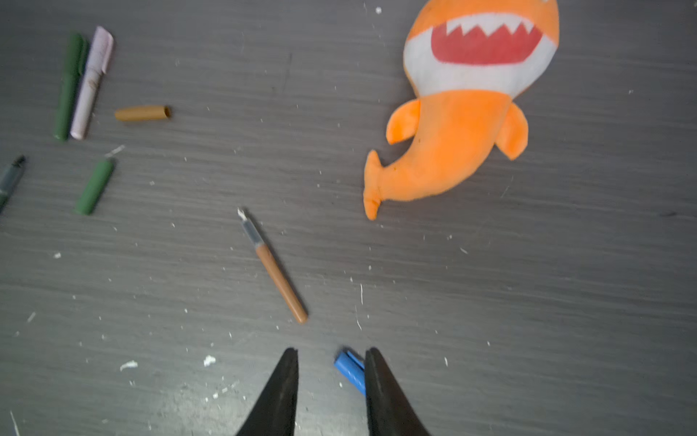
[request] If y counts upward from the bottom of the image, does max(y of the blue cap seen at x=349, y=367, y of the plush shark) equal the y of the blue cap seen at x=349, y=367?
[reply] no
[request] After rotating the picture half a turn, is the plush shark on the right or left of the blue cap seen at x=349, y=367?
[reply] left
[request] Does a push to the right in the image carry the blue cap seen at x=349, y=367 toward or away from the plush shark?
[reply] toward
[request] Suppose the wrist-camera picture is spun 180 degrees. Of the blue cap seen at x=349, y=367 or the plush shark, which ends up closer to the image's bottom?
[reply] the plush shark
